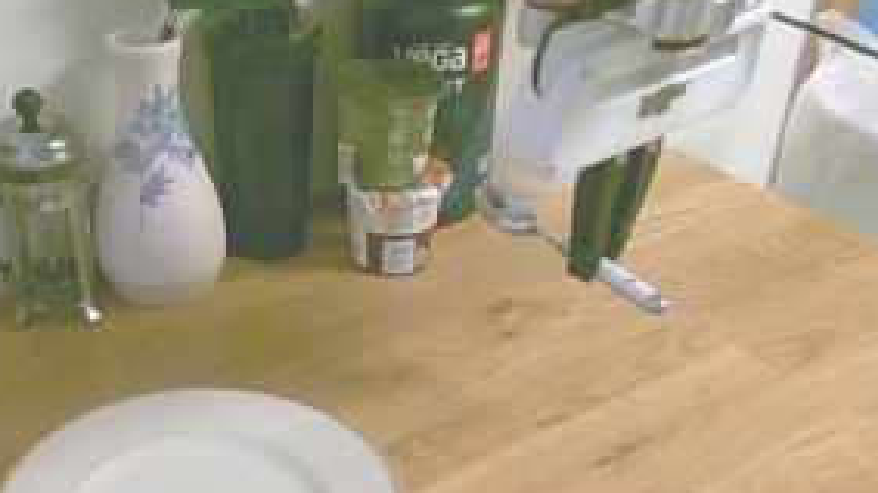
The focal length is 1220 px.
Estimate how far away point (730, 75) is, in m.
0.769
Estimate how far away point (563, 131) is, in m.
0.687
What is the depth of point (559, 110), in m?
0.676
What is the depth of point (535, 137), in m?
0.691
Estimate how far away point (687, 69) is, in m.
0.738
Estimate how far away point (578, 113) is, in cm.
68.7
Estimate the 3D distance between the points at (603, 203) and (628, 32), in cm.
11.6
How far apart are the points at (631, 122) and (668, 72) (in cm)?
3.8
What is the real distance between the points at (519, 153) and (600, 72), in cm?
6.1
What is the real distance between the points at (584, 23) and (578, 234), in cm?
16.5
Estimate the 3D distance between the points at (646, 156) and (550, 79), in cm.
13.0
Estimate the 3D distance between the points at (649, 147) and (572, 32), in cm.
12.9
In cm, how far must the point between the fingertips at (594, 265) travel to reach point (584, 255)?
1.7
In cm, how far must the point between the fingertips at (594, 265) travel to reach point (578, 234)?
3.0
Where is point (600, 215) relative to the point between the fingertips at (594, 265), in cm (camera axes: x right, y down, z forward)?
-0.8, -2.6, -4.4
